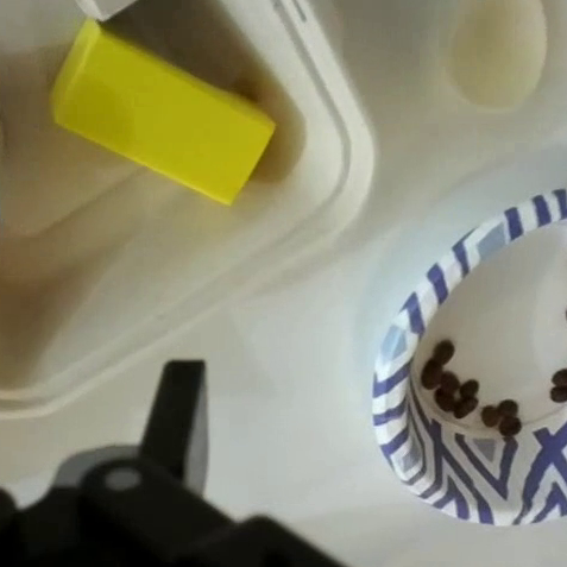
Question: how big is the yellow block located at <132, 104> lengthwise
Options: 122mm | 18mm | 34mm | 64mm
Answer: 64mm

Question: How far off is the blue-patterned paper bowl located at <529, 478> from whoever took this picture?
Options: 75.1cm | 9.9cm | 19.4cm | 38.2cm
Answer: 38.2cm

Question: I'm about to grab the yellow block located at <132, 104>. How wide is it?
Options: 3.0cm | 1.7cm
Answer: 3.0cm

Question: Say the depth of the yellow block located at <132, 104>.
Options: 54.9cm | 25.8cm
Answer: 25.8cm

